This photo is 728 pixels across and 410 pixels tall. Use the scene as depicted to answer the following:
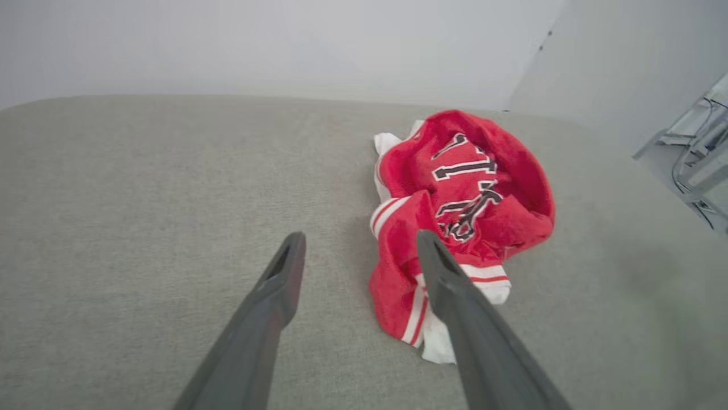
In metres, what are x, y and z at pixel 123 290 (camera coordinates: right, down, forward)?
(-0.177, 0.069, 0.200)

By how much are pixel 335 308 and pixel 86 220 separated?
0.743ft

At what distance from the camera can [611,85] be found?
87.4 centimetres

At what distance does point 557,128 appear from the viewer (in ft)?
1.620

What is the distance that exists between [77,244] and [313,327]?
20.3cm

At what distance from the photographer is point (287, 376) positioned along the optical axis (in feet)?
0.620

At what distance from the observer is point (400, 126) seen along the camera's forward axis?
39.3 centimetres

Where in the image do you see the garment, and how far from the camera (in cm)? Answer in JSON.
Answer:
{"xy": [460, 216], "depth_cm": 23.3}

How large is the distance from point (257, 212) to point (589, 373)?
32.7 cm

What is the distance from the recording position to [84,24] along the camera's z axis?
39.1 cm

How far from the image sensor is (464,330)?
0.067 metres

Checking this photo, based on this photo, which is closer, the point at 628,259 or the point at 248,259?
the point at 248,259

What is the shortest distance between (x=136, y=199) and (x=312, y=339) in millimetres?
203

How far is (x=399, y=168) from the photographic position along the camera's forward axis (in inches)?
10.62

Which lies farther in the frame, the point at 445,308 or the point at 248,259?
the point at 248,259

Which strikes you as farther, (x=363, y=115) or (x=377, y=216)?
(x=363, y=115)

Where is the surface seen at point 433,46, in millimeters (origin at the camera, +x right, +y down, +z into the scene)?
(151, -326, 596)

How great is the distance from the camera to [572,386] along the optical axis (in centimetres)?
22.3
